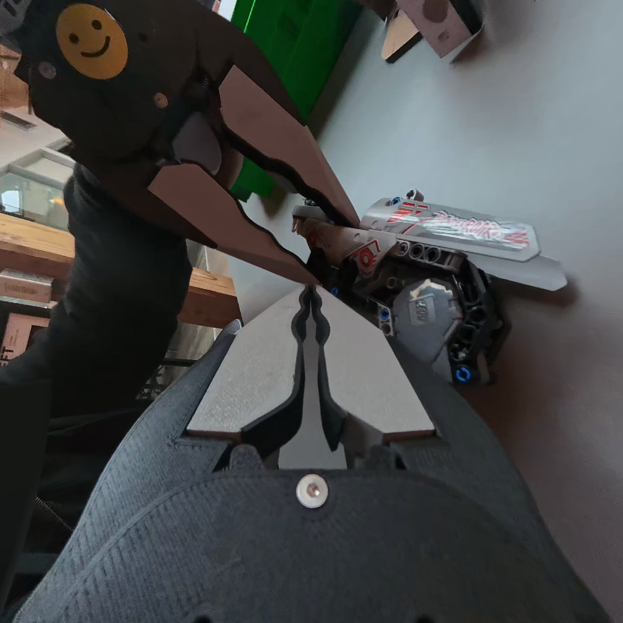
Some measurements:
Depth estimate for the spot at <213, 76>, please. Answer in mm. Leave out the unit.
121

In this picture, how far from the camera is the spot at <575, 5>? Answer in mm. Leave out the unit.
127

Could you estimate how far the spot at <409, 333> is from the camera? Answer in mm. Leave out the unit.
117

From this vantage point, how far off is the spot at <445, 386>? Answer in mm. Leave out the unit.
77

Camera distance of the spot at <586, 400>? Answer in mm. Leave out the unit.
98

Tell me the distance from the viewpoint to the spot at <143, 319>. Answer in mm. Leave out the unit.
315

